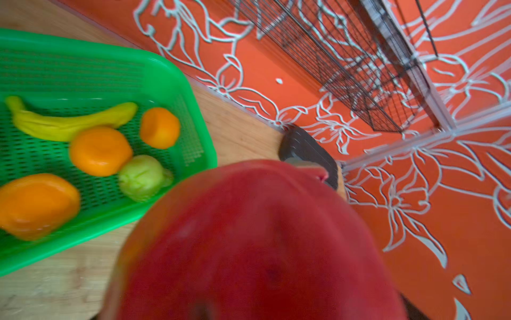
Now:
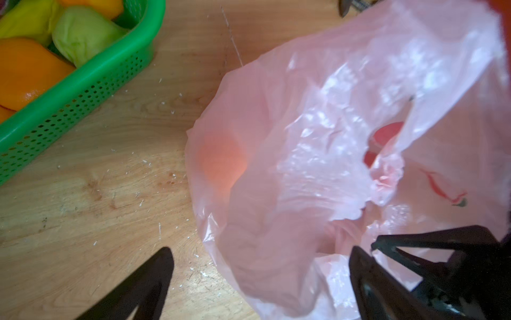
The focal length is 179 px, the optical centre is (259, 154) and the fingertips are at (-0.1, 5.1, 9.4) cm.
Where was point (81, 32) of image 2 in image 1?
[145, 180]
